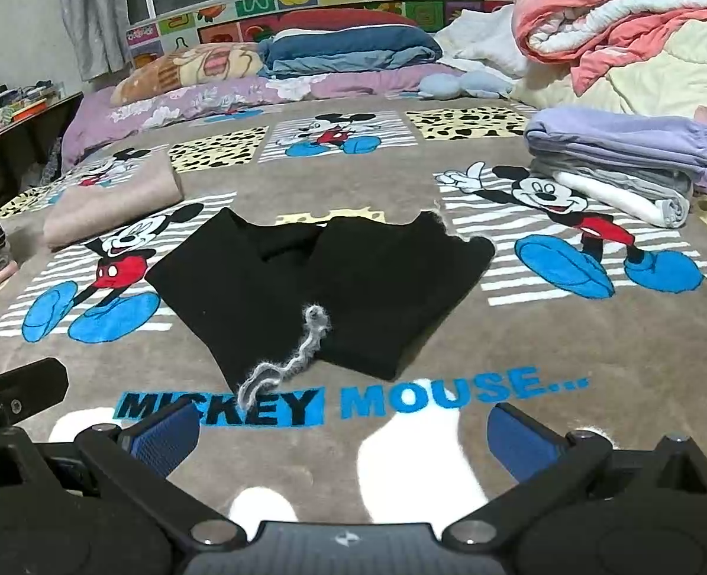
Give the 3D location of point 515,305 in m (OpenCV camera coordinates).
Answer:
(0.143, 0.016, 0.370)

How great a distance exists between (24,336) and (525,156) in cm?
76.7

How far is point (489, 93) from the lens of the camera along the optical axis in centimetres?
106.3

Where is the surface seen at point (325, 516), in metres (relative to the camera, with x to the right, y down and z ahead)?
(-0.016, 0.135, 0.236)

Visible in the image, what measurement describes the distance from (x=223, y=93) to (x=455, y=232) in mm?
1106

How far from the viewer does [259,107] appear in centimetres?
126.0

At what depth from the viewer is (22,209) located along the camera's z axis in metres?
0.845

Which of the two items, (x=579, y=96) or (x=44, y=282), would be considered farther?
(x=579, y=96)

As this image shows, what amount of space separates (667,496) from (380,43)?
1.445 m

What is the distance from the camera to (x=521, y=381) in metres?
0.300

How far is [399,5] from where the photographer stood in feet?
4.945

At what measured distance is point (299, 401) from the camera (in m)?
0.311

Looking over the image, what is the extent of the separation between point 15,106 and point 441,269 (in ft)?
6.585

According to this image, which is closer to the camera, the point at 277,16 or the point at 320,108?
the point at 320,108

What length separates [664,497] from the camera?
0.054 m

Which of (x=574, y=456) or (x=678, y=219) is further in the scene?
(x=678, y=219)

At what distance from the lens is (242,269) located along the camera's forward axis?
40.2cm

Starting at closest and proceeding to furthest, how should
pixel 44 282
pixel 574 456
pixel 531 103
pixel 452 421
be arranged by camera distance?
pixel 574 456, pixel 452 421, pixel 44 282, pixel 531 103

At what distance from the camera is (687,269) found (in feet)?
1.239

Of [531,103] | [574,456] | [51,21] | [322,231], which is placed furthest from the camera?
[51,21]

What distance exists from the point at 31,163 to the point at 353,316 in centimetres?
217.5

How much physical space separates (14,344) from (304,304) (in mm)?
359

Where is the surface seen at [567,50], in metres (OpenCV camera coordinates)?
(0.472, -0.524, 0.783)
